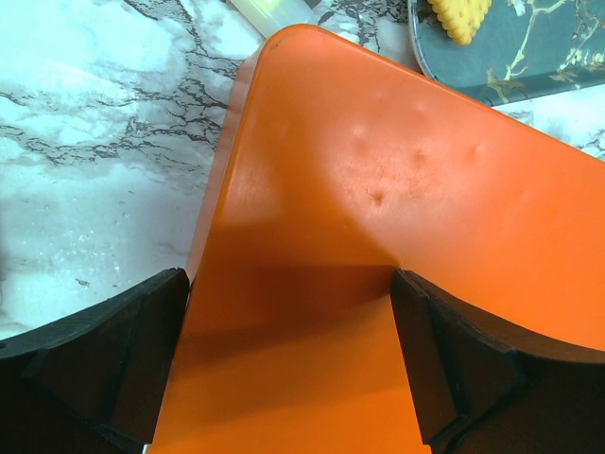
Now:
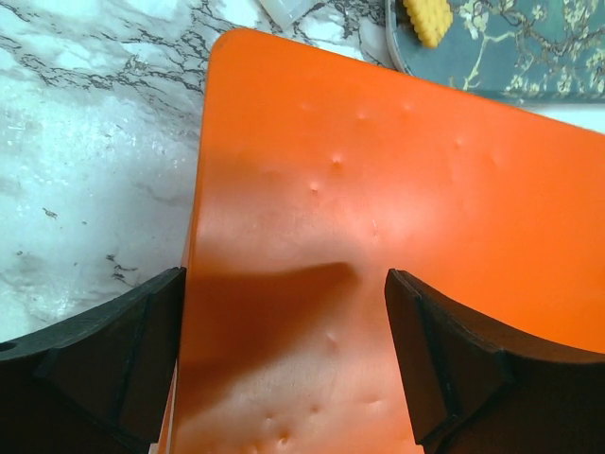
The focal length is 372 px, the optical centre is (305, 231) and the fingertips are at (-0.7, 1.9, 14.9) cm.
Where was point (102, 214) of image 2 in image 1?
[130, 275]
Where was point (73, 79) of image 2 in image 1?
[78, 154]
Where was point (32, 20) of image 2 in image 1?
[28, 103]
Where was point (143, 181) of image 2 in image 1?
[162, 239]
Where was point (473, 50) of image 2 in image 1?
[518, 30]
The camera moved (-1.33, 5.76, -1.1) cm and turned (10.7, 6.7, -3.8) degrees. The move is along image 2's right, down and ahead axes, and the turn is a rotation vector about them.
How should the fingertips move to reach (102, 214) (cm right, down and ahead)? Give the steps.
Same point in image 1: (130, 275)
Lens distortion: small
With the camera's turn undone = (130, 275) rotated by (-10.7, -6.7, 3.8) degrees = (60, 339)
Shift in y = 339 - 214 = 125 px
Pixels from centre = 339 - 231 = 108 px
Depth = (focal length * move down - pixels from centre * move ahead) / shift = (372 * 5.76 - 108 * (-1.1)) / 125 = (2142.72 - (-118.8)) / 125 = 2261.52 / 125 = 18.1 cm
Right of the camera = (x - centre x) * depth / focal length = (102 - 305) * 18.1 / 372 = -9.9 cm
Down from the camera = (y - centre y) * depth / focal length = (214 - 231) * 18.1 / 372 = -0.8 cm
From the fingertips = (right, down, depth) - fingertips = (-9.9, -0.8, 18.1) - (-0.7, 1.9, 14.9) = (-9.2, -2.7, 3.2) cm
Between the fingers? no
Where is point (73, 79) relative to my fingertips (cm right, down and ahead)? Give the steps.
Same point in image 1: (78, 154)
Lens distortion: small
With the camera's turn undone = (78, 154) rotated by (-10.7, -6.7, 3.8) degrees = (24, 204)
Shift in y = 204 - 79 = 125 px
Pixels from centre = 204 - 231 = -27 px
Depth = (focal length * move down - pixels from centre * move ahead) / shift = (372 * 5.76 - (-27) * (-1.1)) / 125 = (2142.72 - 29.7) / 125 = 2113.02 / 125 = 16.9 cm
Right of the camera ~ -10.7 cm
Down from the camera ~ -7.0 cm
From the fingertips = (right, down, depth) - fingertips = (-10.7, -7.0, 16.9) - (-0.7, 1.9, 14.9) = (-10.0, -8.9, 2.0) cm
Between the fingers? no
